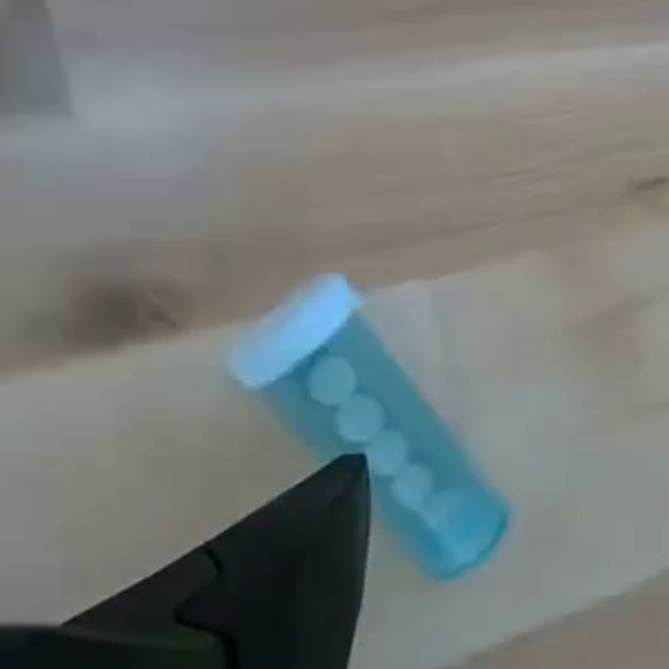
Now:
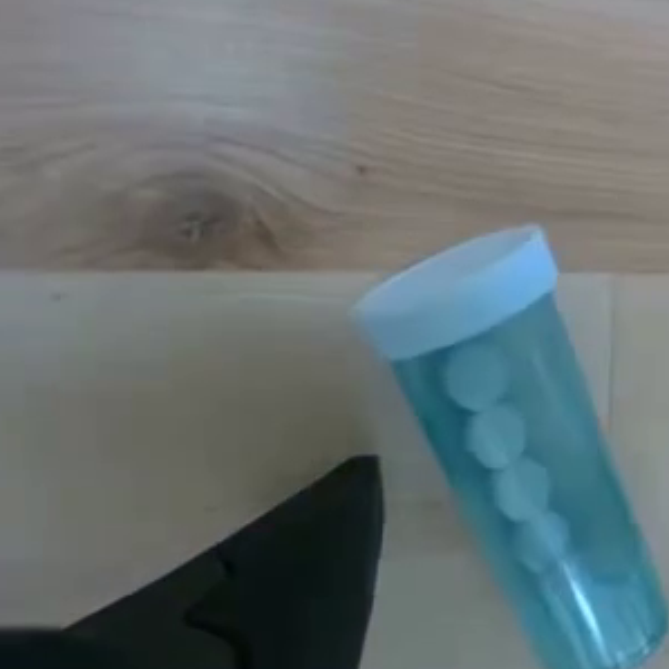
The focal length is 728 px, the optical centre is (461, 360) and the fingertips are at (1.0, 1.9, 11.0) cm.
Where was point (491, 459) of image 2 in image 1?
[353, 436]
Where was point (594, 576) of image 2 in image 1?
[455, 505]
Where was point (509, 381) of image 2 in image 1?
[357, 377]
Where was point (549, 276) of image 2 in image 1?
[351, 303]
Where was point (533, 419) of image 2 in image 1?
[385, 399]
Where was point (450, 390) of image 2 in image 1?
[313, 394]
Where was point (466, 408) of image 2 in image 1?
[328, 403]
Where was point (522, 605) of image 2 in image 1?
[404, 535]
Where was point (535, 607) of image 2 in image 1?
[415, 535]
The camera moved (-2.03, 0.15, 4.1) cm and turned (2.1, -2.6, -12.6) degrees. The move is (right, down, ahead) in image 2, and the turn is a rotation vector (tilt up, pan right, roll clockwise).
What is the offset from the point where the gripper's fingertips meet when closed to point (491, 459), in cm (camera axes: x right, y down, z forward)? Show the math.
In image 1: (353, 436)
Lens distortion: small
With the camera's turn undone = (353, 436) rotated by (-2.1, 2.6, 12.6) degrees = (369, 441)
Disparity in x = 369 - 491 = -122 px
Pixels from centre = 369 - 461 = -92 px
Depth = (focal length * move right - pixels from centre * move ahead) / disparity = (728 * (-2.03) - (-92) * 4.1) / (-122) = (-1477.84 - (-377.2)) / (-122) = -1100.64 / (-122) = 9.0 cm
Right of the camera = (x - centre x) * depth / focal length = (491 - 461) * 9.0 / 728 = 0.4 cm
Down from the camera = (y - centre y) * depth / focal length = (459 - 360) * 9.0 / 728 = 1.2 cm
From the fingertips = (right, down, depth) - fingertips = (0.4, 1.2, 9.0) - (1.0, 1.9, 11.0) = (-0.6, -0.7, -2.0) cm
If I closed now, would that point be between the fingertips? maybe
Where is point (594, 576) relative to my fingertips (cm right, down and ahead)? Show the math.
In image 1: (455, 505)
Lens distortion: small
With the camera's turn undone = (455, 505) rotated by (-2.1, 2.6, 12.6) degrees = (453, 531)
Disparity in x = 453 - 594 = -141 px
Pixels from centre = 453 - 461 = -8 px
Depth = (focal length * move right - pixels from centre * move ahead) / disparity = (728 * (-2.03) - (-8) * 4.1) / (-141) = (-1477.84 - (-32.8)) / (-141) = -1445.04 / (-141) = 10.2 cm
Right of the camera = (x - centre x) * depth / focal length = (594 - 461) * 10.2 / 728 = 1.9 cm
Down from the camera = (y - centre y) * depth / focal length = (576 - 360) * 10.2 / 728 = 3.0 cm
From the fingertips = (right, down, depth) - fingertips = (1.9, 3.0, 10.2) - (1.0, 1.9, 11.0) = (0.9, 1.1, -0.8) cm
If I closed now, would that point be between the fingertips? yes
